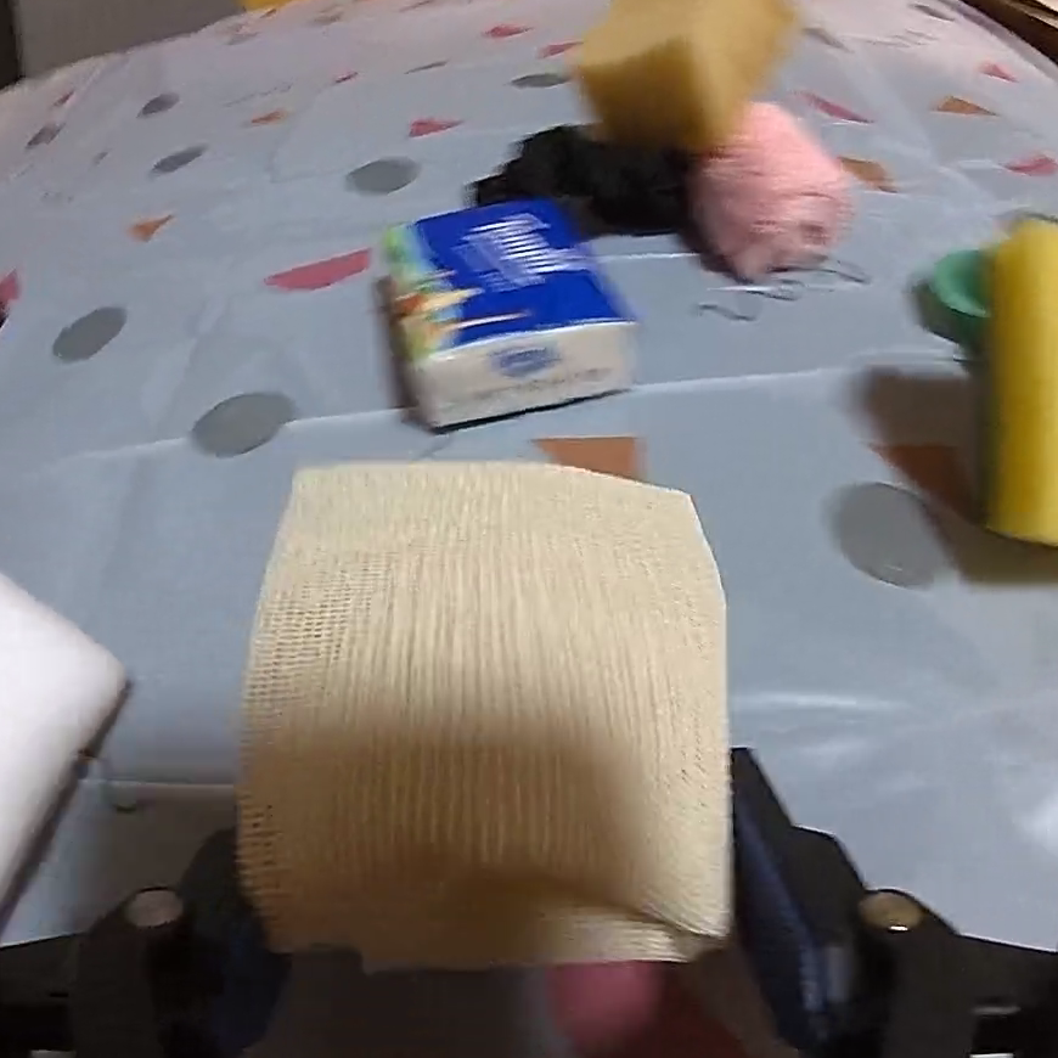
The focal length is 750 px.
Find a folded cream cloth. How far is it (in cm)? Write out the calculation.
Location: (482, 709)
Endpoints: (242, 711), (728, 744)
Size in the image = sqrt((728 - 242)**2 + (744 - 711)**2) = 487 px
Real size ~ 6.2 cm
Distance = focal length * real size / size in the image = 750 * 6.2 / 487 = 9.5 cm
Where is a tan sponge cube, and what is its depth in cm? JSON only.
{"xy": [690, 35], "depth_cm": 18.0}
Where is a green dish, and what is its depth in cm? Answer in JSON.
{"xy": [958, 294], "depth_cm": 19.3}
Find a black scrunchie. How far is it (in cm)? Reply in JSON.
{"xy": [589, 173], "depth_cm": 22.1}
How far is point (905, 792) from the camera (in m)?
0.119
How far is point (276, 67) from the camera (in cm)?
45.1
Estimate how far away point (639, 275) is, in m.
0.225
